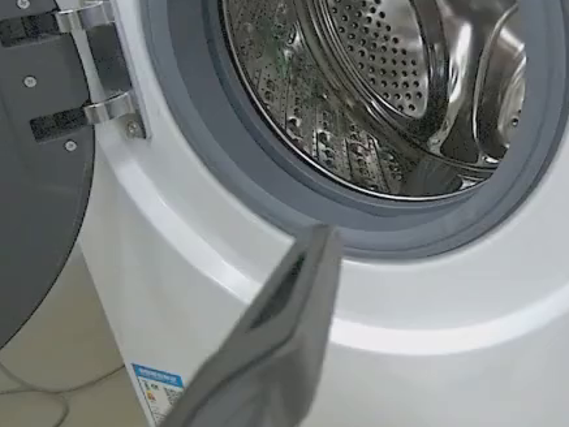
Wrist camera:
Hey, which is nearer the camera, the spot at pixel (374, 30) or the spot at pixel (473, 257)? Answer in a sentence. It looks like the spot at pixel (473, 257) is nearer.
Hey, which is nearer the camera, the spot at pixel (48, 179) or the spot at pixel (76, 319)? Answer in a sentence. It looks like the spot at pixel (48, 179) is nearer.
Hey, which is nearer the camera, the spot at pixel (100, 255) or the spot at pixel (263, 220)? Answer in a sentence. It looks like the spot at pixel (263, 220) is nearer.
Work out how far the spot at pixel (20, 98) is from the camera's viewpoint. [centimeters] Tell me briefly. 53.4 cm or so.
